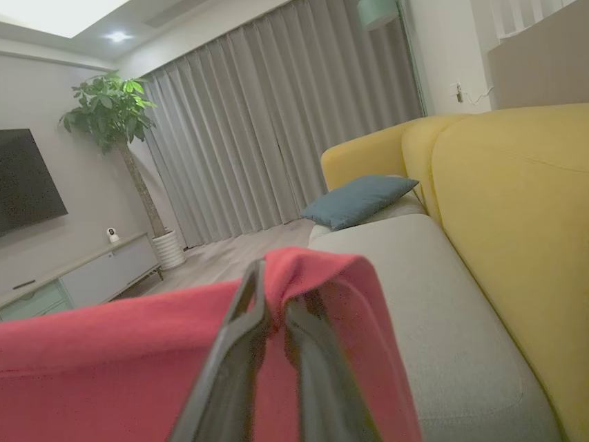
I want to know how far the spot at pixel x=155, y=46 is from the camera. Report lengths in centimetres. Roughly is fine. Reply in plain English. The spot at pixel x=155, y=46 sits 368 centimetres from the camera.
what is distance of the blue cushion to the camera
Report lengths in centimetres. Roughly is fine. Reply in plain English. The blue cushion sits 164 centimetres from the camera.
Need depth of the spot at pixel x=554, y=309 from the camera. Report lengths in centimetres. Roughly is fine. Reply in plain English. Measured from the camera, the spot at pixel x=554, y=309 is 46 centimetres away.
